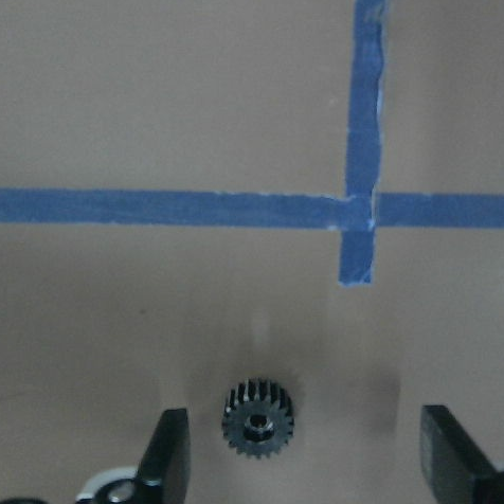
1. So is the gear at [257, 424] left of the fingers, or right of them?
left
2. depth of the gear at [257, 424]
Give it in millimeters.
roughly 149 mm
